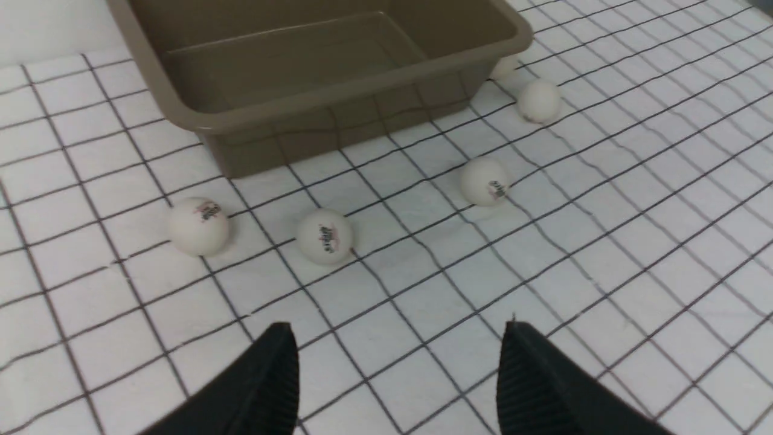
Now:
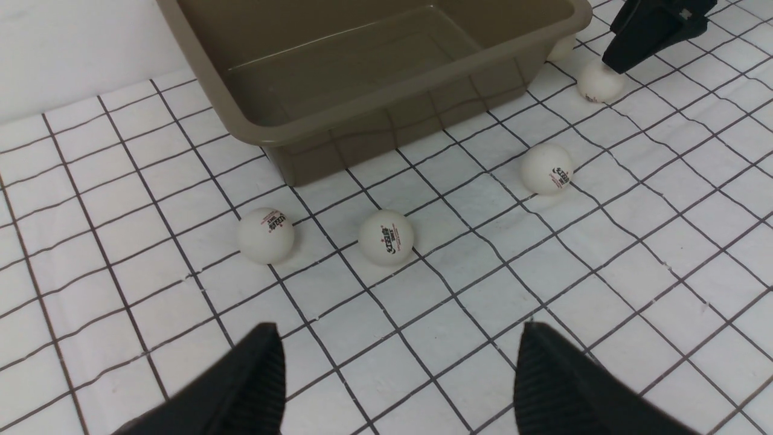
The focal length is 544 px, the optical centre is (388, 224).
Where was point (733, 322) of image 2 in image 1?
[652, 338]
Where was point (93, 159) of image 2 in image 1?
[13, 132]
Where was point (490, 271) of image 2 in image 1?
[426, 276]
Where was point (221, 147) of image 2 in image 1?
[156, 131]
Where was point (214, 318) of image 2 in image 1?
[139, 308]
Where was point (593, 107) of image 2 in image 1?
[531, 126]
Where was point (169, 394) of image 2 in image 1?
[81, 387]
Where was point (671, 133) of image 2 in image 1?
[602, 157]
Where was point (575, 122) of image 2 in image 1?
[513, 139]
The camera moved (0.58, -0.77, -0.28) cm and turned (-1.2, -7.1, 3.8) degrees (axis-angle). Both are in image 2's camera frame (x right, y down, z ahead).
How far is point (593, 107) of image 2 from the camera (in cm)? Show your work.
Same point in image 1: (531, 126)
Lens distortion: small
Corrected for the turn = (531, 126) rotated by (1.2, 7.1, -3.8) degrees = (599, 98)
Disparity in y = 98 - 107 = -9 px, too small to triangulate
Depth ~ 50.8 cm
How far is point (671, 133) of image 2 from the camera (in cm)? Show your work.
Same point in image 1: (602, 157)
Lens distortion: small
Corrected for the turn = (602, 157) rotated by (1.2, 7.1, -3.8) degrees = (679, 124)
Disparity in y = 124 - 133 = -9 px, too small to triangulate
Depth ~ 48.8 cm
